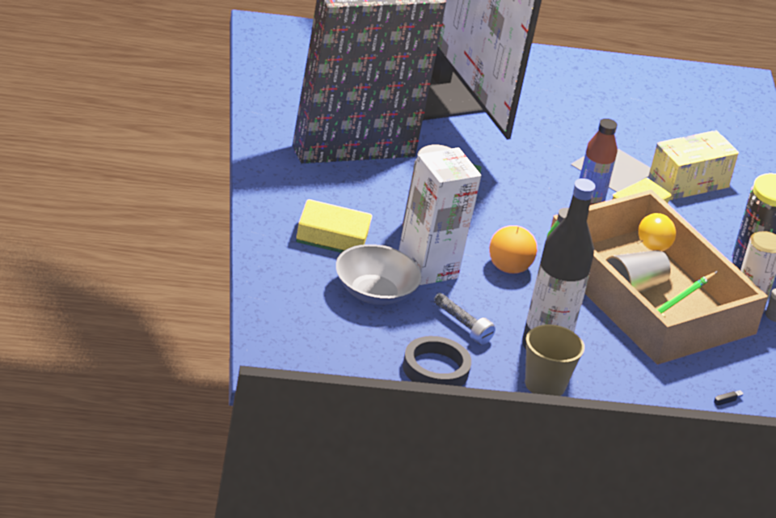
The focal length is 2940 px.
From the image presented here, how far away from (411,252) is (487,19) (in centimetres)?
46.2

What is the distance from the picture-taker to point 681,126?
5040 millimetres

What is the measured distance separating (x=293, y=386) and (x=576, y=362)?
19.61 inches

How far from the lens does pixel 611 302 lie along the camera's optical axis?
14.948 feet

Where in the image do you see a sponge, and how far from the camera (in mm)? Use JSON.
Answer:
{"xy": [332, 227], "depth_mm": 4578}

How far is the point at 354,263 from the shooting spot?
4.544 meters

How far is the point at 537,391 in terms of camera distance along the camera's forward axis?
14.370ft

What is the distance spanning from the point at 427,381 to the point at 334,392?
30.2cm

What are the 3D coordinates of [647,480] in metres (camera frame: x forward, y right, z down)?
(4.201, 0.371, 0.316)

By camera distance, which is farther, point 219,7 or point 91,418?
point 219,7

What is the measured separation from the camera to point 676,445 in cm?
416.4

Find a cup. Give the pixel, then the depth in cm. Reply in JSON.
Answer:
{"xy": [642, 269], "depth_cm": 457.5}

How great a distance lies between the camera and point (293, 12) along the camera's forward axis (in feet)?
22.350

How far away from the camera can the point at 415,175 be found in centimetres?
450.8

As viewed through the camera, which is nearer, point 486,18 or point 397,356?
point 397,356

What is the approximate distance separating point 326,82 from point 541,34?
2288mm

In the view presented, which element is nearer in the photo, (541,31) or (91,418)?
(91,418)

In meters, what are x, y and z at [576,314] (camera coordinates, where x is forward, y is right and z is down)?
(4.429, 0.285, 0.083)

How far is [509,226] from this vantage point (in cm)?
461.1
